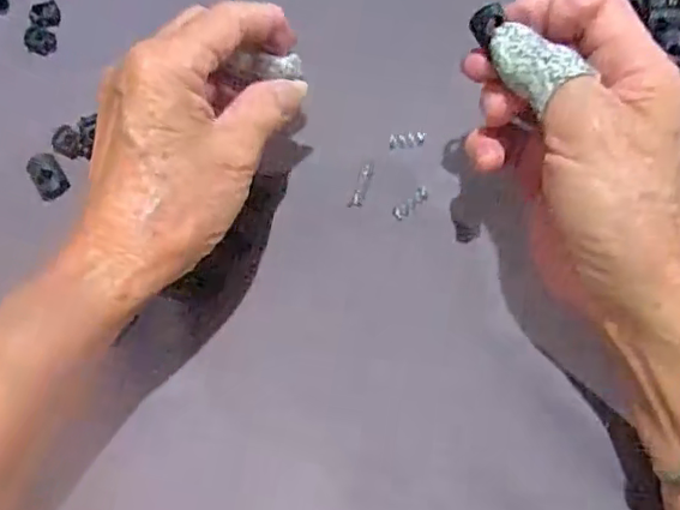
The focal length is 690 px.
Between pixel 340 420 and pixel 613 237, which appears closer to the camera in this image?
pixel 613 237

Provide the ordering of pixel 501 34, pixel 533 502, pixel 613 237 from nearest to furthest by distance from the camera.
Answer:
pixel 613 237 < pixel 501 34 < pixel 533 502

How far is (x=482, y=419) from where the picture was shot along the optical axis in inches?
11.82

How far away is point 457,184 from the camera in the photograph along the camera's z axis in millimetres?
337

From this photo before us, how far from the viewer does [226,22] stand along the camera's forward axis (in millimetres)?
272

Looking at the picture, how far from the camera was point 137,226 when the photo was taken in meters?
0.240

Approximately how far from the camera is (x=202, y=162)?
25.3 cm

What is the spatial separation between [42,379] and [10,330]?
0.066 ft

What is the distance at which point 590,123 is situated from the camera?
0.230 metres

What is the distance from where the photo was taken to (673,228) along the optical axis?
224mm

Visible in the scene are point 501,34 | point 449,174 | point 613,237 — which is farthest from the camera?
point 449,174

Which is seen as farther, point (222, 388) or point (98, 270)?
point (222, 388)

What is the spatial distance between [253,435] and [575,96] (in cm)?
18.7

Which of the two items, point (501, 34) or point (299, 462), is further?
point (299, 462)

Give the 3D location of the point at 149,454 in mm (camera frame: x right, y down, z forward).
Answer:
(-81, 85, 293)

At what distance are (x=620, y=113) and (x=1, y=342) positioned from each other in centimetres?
22.2

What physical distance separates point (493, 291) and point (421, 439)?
75 millimetres

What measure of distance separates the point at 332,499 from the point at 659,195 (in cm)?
17.8

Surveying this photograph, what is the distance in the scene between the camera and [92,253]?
0.241 meters

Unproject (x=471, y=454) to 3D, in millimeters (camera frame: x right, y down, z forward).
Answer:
(57, 86, 297)

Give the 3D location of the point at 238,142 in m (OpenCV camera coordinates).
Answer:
(-0.040, -0.044, 0.267)

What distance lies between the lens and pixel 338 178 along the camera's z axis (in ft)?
1.102

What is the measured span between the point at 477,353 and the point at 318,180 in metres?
0.111
